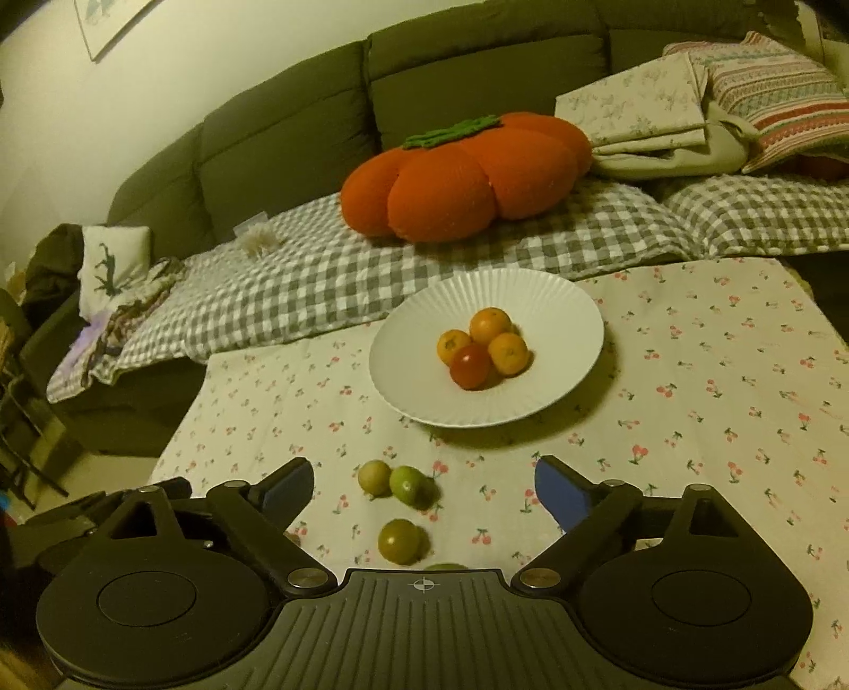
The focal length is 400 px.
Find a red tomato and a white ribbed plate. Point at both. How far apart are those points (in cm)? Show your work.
Red tomato: pixel (470, 365), depth ≈ 32.6 cm
White ribbed plate: pixel (562, 308), depth ≈ 35.4 cm
Difference across the image ≈ 10.6 cm
Depth difference = 35.4 − 32.6 = 2.8 cm
Straight-line distance = √(difference across the image² + depth difference²) = √(10.6² + 2.8²) = 11.0 cm
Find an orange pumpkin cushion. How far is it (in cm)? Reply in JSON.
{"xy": [467, 175], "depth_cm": 40.1}
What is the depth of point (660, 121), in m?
0.421
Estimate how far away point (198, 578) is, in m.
0.050
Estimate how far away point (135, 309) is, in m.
0.793
